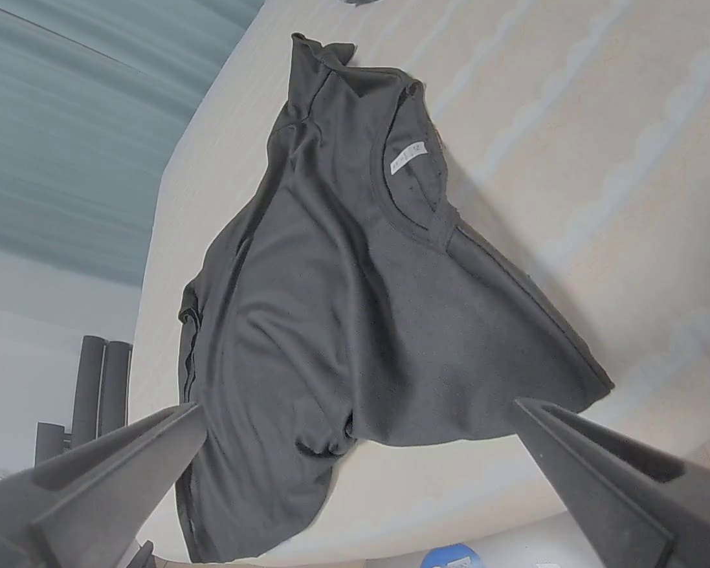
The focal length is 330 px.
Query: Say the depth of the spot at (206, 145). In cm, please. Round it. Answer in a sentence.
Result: The spot at (206, 145) is at a depth of 80cm.
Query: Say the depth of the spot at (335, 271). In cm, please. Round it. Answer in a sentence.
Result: The spot at (335, 271) is at a depth of 28cm.
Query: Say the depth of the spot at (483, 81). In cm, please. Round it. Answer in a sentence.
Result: The spot at (483, 81) is at a depth of 21cm.
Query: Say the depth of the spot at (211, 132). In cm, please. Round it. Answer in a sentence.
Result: The spot at (211, 132) is at a depth of 79cm.
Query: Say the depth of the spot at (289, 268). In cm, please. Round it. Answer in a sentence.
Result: The spot at (289, 268) is at a depth of 34cm.
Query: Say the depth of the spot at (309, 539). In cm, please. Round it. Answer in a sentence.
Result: The spot at (309, 539) is at a depth of 25cm.
